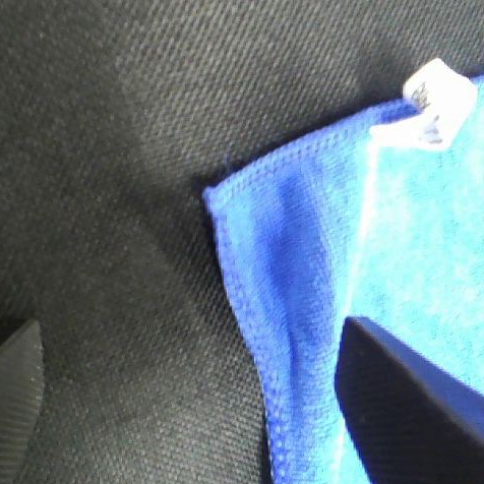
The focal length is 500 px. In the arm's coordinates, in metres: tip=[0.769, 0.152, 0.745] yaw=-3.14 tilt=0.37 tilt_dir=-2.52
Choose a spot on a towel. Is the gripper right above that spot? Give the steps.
Towel: at (395, 264)
Where the gripper would land: (171, 332)
Offset right in the picture ≈ 0.069 m
Offset up in the picture ≈ 0.015 m
Picture right, in the arm's axes = (cos(yaw), sin(yaw)) = (cos(-3.14), sin(-3.14)) = (-1.000, -0.002)
Picture up, in the arm's axes = (-sin(yaw), cos(yaw)) = (0.002, -1.000)
Move = offset right × picture right + offset up × picture up = 0.069 × (-1.000, -0.002) + 0.015 × (0.002, -1.000) = (-0.069, -0.015) m
Goal = tip + move = (0.769, 0.152) + (-0.069, -0.015) = (0.700, 0.137) m
Distance to move = √((-0.069)² + (-0.015)²) = 0.071 m
Lined up (within 0.02 m)? 0.071 ≥ 0.02, so no
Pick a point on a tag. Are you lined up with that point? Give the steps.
Tag: at (432, 107)
Where the gripper would land: (171, 332)
Offset right in the picture ≈ 0.059 m
Offset up in the picture ≈ 0.060 m
Picture right, in the arm's axes = (cos(yaw), sin(yaw)) = (cos(-3.14), sin(-3.14)) = (-1.000, -0.002)
Picture up, in the arm's axes = (-sin(yaw), cos(yaw)) = (0.002, -1.000)
Move = offset right × picture right + offset up × picture up = 0.059 × (-1.000, -0.002) + 0.060 × (0.002, -1.000) = (-0.059, -0.060) m
Goal = tip + move = (0.769, 0.152) + (-0.059, -0.060) = (0.710, 0.092) m
Distance to move = √((-0.059)² + (-0.060)²) = 0.084 m
Lined up (within 0.02 m)? 0.084 ≥ 0.02, so no
